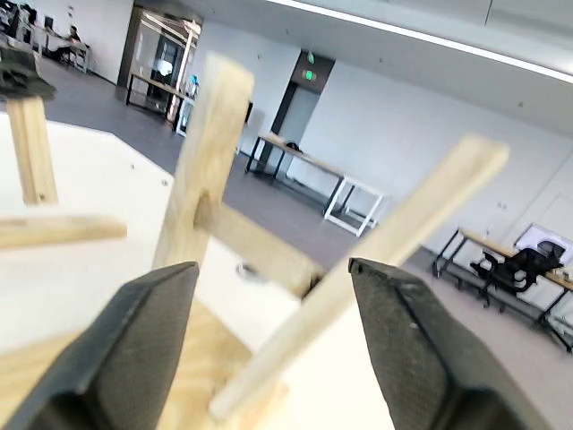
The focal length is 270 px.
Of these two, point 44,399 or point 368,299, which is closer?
point 44,399

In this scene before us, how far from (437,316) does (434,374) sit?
12 mm

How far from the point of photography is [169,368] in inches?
3.10

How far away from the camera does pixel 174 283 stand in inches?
3.24

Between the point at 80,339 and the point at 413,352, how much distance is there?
7.1 cm

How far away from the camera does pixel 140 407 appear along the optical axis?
0.063 m

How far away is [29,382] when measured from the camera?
0.179 metres

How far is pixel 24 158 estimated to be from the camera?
274mm

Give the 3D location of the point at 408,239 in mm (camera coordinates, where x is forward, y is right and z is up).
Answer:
(135, 62, -2)

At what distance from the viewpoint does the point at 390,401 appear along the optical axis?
7.0 centimetres

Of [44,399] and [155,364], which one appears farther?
[155,364]

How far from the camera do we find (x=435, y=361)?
5.5 centimetres

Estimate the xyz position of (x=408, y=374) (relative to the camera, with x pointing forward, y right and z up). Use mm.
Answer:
(62, 29, -32)

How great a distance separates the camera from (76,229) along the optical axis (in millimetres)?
336

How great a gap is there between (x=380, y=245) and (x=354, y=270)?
4.7 centimetres

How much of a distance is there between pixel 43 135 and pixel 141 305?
323 mm

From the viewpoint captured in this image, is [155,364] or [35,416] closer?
[35,416]

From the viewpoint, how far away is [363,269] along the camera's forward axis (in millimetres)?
92

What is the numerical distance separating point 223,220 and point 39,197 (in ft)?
0.817

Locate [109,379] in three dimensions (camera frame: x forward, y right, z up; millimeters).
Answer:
(53, -34, -28)
